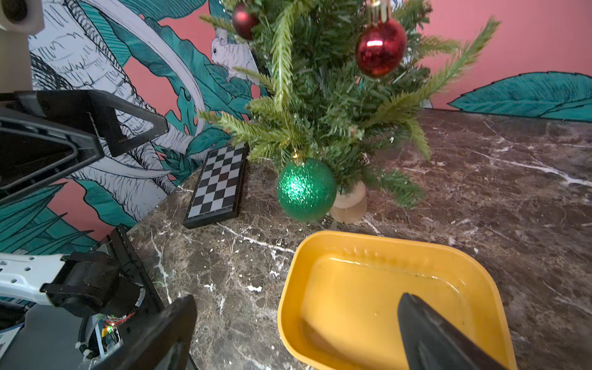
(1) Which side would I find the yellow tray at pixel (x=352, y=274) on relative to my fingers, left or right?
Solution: right
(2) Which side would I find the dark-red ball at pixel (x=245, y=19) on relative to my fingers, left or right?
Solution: left
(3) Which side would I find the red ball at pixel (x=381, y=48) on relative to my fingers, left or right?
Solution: right
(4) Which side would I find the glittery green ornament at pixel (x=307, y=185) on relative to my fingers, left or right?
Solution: right
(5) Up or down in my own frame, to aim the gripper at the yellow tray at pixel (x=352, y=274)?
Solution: down
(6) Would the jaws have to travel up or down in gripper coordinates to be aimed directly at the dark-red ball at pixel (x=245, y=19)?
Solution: up
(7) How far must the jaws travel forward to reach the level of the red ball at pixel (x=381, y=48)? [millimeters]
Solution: 75
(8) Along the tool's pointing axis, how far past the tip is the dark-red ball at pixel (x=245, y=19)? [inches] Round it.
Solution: 6
